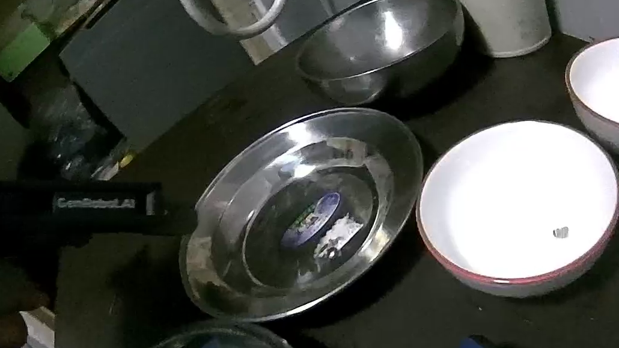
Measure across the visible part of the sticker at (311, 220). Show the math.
Real size ≈ 4.5 cm
Edge pixels: (285, 247), (338, 194)
Size in pixels = √((338 - 285)² + (247 - 194)²) = 75 px
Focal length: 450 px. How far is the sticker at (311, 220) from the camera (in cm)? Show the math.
Distance from the camera = focal length × real size / size in pixels = 450 × 4.5 / 75 = 27.0 cm
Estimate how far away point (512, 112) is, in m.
0.25
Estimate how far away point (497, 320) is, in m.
0.18
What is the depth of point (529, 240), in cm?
17.8
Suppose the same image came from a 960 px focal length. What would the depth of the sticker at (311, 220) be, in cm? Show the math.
Distance from the camera = focal length × real size / size in pixels = 960 × 4.5 / 75 = 57.6 cm
